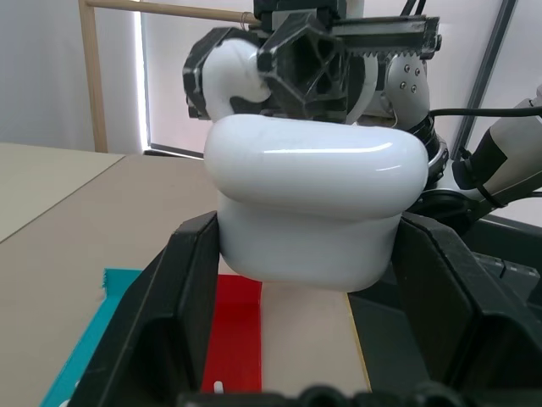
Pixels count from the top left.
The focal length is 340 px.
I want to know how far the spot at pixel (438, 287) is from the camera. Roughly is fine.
7 centimeters.
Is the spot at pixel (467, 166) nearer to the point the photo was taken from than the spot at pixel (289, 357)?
Nope.
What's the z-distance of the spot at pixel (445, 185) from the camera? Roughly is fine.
32 centimeters.
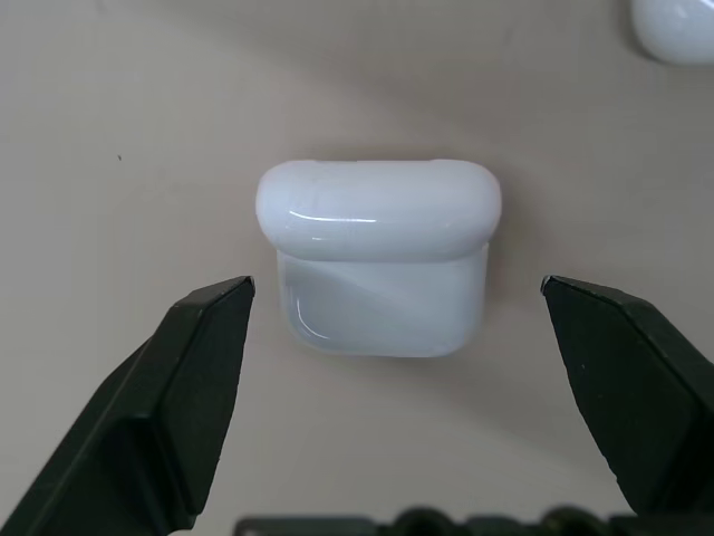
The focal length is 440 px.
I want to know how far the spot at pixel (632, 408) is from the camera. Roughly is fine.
7 centimeters.
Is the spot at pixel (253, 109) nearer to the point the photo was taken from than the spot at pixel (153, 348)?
Nope.
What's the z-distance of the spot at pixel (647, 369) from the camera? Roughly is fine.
7 centimeters.
